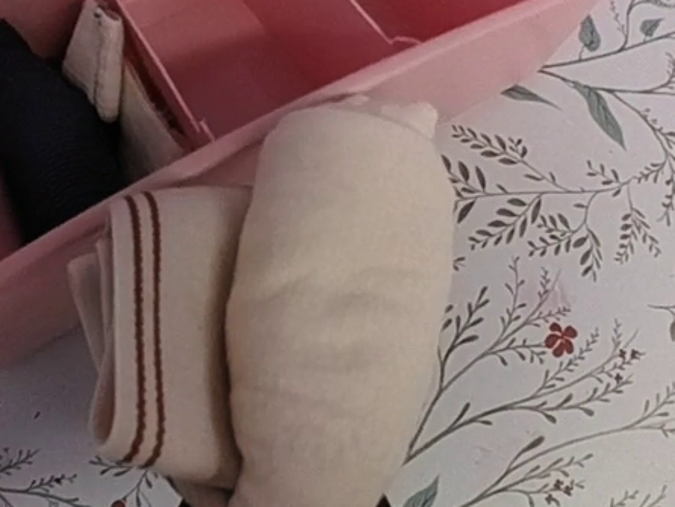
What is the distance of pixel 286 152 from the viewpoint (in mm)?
85

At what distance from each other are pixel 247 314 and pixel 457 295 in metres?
0.125

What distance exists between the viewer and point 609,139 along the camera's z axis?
0.221 metres

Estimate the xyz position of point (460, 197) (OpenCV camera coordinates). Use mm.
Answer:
(49, -22, 202)

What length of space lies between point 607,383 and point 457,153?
0.114m

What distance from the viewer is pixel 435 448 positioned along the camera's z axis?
0.173 m

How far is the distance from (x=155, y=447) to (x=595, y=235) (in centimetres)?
19.4

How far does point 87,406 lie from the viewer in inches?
6.35

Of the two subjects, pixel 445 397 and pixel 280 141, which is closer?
pixel 280 141

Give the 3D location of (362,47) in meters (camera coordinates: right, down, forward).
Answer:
(0.009, -0.067, 0.159)

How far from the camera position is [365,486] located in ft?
0.260

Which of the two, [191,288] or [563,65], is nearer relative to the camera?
[191,288]

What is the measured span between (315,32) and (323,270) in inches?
4.99

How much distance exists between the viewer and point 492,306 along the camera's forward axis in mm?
191

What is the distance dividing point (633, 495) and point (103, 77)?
9.92 inches

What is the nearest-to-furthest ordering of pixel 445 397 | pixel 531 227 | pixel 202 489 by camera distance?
pixel 202 489
pixel 445 397
pixel 531 227

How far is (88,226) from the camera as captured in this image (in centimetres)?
9.9

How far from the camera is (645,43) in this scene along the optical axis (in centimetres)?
24.7

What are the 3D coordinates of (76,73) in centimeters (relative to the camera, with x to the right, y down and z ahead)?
(-8.7, -6.1, 15.1)

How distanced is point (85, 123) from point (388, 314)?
0.112m

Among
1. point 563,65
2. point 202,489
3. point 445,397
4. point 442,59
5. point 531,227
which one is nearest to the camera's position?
point 202,489

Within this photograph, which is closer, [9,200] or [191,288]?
[191,288]

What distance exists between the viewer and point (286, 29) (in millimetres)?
192
